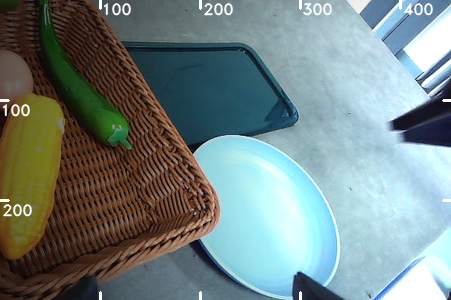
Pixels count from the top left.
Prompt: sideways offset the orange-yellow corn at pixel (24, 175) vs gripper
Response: 12.5cm left, roughly.

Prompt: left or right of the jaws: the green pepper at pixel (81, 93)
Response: From what I can see, left.

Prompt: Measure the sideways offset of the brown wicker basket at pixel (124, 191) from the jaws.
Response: Just about 6.9cm left.

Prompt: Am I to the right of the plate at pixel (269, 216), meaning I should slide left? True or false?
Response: false

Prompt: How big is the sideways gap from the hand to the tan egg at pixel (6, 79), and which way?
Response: From here, 15.9cm left.

